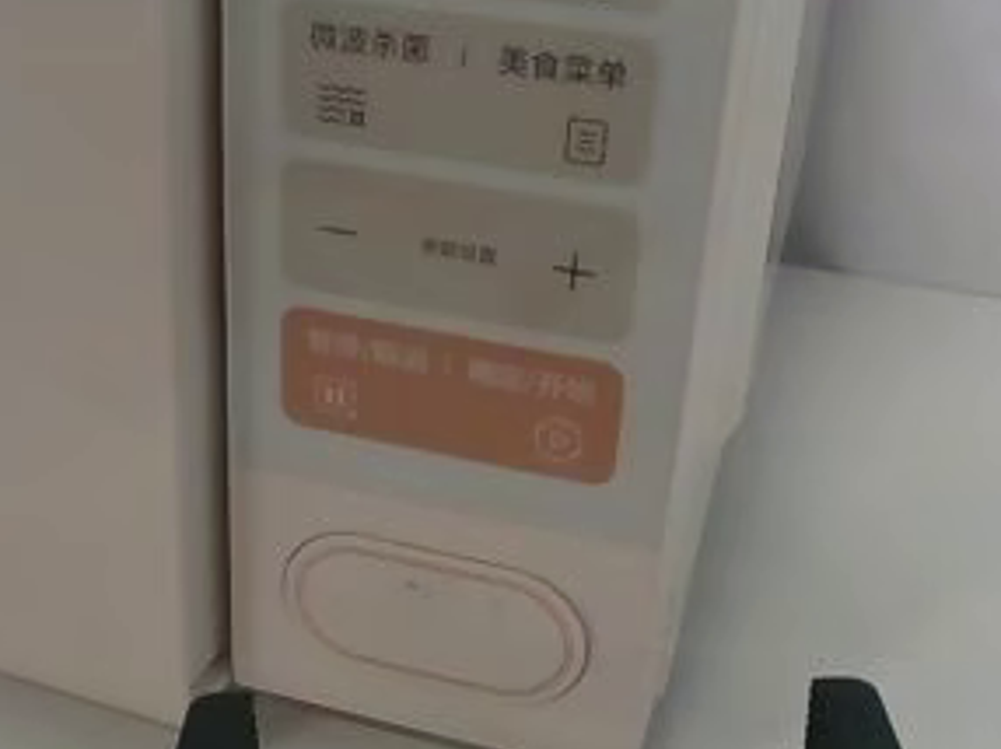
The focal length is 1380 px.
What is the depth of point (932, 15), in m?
0.48
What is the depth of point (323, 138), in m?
0.22
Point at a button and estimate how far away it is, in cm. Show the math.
Location: (379, 603)
Opposite edges: (289, 583), (585, 651)
Size in pixels = √((585 − 289)² + (651 − 583)²) = 304 px
Physical size ≈ 5.7 cm
Distance = focal length × physical size / size in pixels = 1380 × 5.7 / 304 = 25.9 cm
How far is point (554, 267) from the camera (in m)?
0.22
